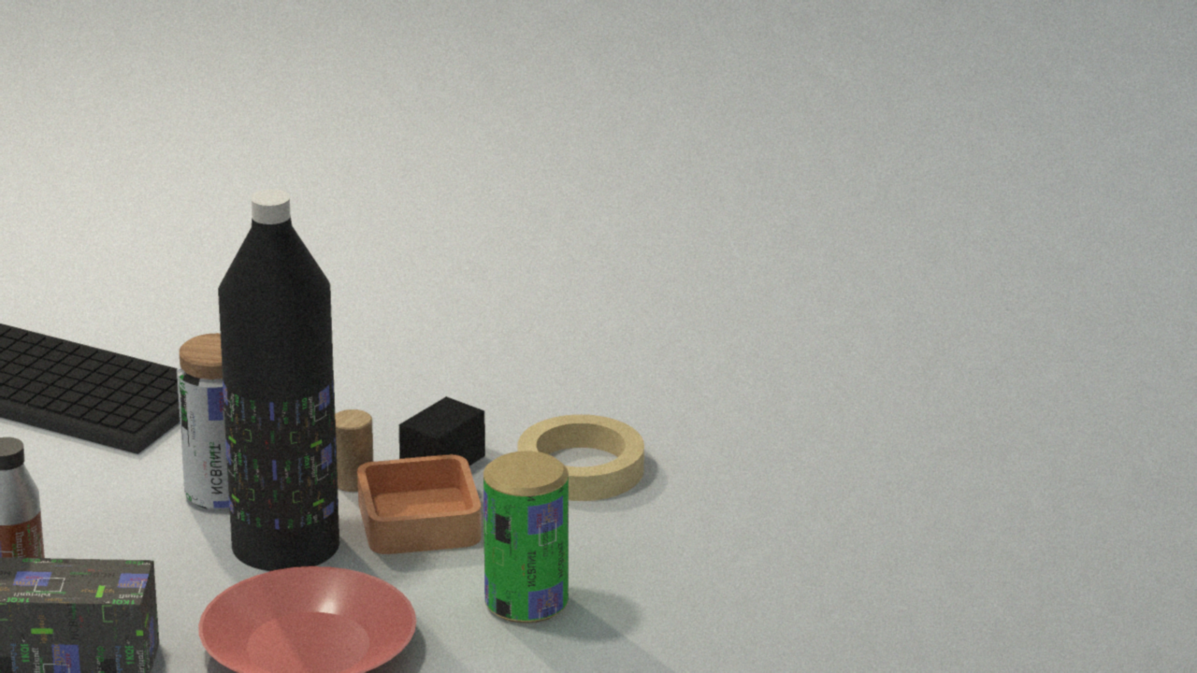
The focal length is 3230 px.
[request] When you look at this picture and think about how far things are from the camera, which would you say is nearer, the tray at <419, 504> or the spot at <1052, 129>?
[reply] I'd say the tray at <419, 504>.
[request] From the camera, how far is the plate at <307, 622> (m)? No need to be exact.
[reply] 2.5 m, roughly.
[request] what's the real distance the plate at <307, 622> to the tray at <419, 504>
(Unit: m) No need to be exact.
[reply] I get 0.2 m.
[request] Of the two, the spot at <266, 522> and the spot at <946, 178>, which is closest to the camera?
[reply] The nearer one is the spot at <266, 522>.
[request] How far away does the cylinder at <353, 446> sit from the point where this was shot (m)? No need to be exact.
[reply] Approximately 2.7 m.
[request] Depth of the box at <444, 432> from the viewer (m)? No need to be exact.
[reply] Around 2.7 m.
